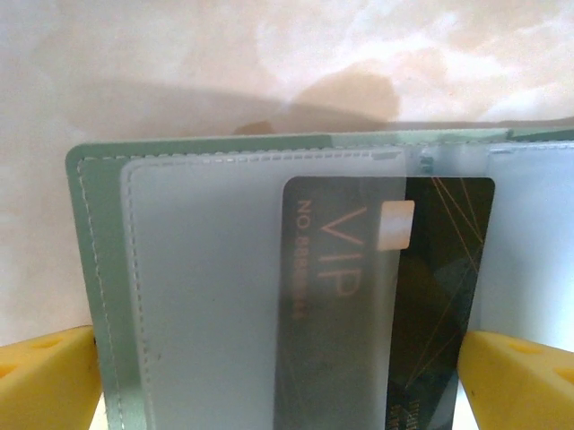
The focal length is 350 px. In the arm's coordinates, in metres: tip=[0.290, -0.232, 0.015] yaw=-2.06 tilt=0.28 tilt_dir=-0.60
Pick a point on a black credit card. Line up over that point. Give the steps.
Black credit card: pixel (347, 375)
Spot straight below the gripper: (284, 346)
Offset right in the picture ≈ 0.017 m
Offset up in the picture ≈ -0.007 m
Picture right, in the arm's axes = (cos(yaw), sin(yaw)) = (cos(-2.06), sin(-2.06)) = (-0.470, -0.883)
Picture up, in the arm's axes = (-sin(yaw), cos(yaw)) = (0.883, -0.470)
Move = offset right × picture right + offset up × picture up = 0.017 × (-0.470, -0.883) + (-0.007) × (0.883, -0.470) = (-0.014, -0.012) m
New position = tip + move = (0.290, -0.232) + (-0.014, -0.012) = (0.276, -0.244) m
Distance to move = √((-0.014)² + (-0.012)²) = 0.018 m
Lined up already (within 0.02 m)? 0.018 < 0.02, so yes
